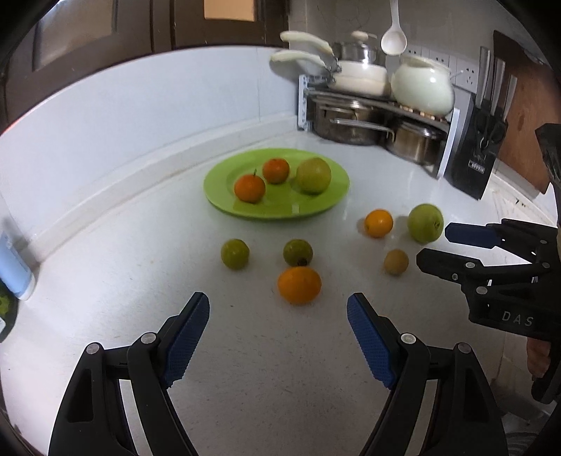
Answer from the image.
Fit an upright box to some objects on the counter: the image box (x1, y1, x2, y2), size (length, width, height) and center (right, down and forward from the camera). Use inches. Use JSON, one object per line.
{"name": "orange fruit", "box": [277, 266, 322, 305], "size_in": [1.4, 1.0, 1.1], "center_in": [0.6, 2.0, 6.9]}
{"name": "small green lime", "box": [221, 239, 250, 270], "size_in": [1.0, 0.8, 1.0], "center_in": [-1.7, 1.1, 8.1]}

